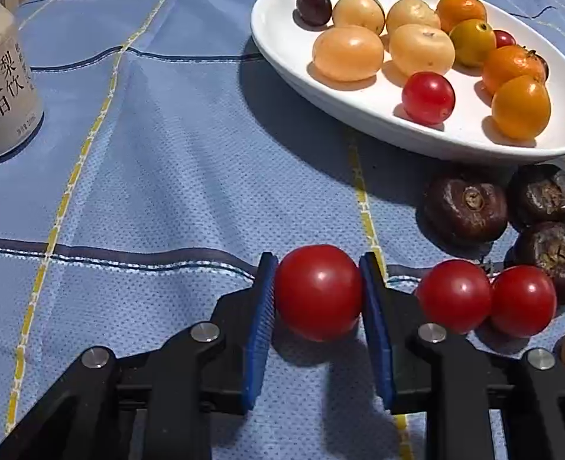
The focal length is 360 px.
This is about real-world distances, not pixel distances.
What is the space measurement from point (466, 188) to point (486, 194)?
0.40 inches

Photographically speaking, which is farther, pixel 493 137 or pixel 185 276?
pixel 493 137

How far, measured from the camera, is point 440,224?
14.9cm

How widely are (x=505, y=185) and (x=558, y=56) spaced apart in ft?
0.565

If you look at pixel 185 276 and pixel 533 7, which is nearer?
pixel 185 276

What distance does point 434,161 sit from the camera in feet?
0.606

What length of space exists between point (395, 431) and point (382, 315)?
57mm

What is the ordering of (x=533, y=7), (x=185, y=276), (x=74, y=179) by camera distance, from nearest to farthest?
(x=185, y=276), (x=74, y=179), (x=533, y=7)

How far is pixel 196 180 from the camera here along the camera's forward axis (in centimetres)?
17.1

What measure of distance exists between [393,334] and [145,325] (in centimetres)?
9.4

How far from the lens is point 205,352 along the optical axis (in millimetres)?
79

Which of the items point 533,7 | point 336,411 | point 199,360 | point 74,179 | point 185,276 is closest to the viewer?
point 199,360

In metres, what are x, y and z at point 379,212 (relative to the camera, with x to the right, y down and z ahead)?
(0.045, -0.008, 0.167)

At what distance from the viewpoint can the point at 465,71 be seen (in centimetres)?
22.6

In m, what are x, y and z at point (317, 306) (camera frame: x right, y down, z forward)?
(0.010, 0.023, 0.107)

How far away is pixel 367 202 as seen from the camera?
170 mm

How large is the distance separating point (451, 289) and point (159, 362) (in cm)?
9.8

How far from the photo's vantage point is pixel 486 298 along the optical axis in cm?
11.8

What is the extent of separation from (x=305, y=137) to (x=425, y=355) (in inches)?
5.71

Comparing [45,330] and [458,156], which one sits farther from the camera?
[458,156]

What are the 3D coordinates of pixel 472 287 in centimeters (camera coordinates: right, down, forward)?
(6.7, 2.3, 11.8)

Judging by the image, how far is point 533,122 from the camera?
162mm

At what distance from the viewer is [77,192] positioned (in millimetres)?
168
